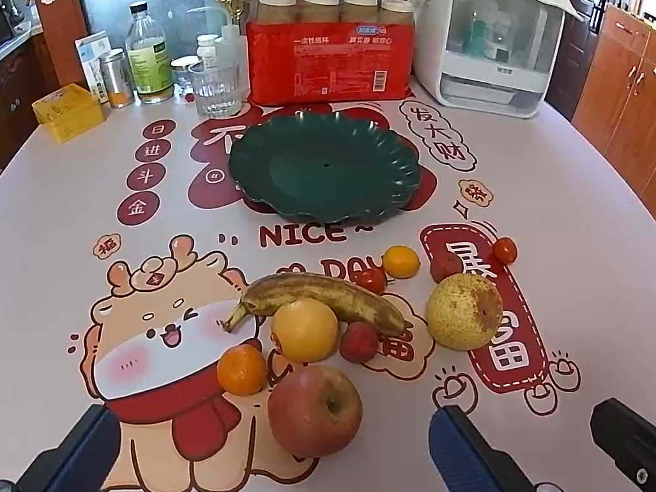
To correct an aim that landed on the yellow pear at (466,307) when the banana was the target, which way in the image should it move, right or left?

left

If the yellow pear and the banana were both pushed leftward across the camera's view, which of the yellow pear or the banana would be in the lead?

the banana

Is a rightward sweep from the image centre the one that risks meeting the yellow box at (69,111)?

no

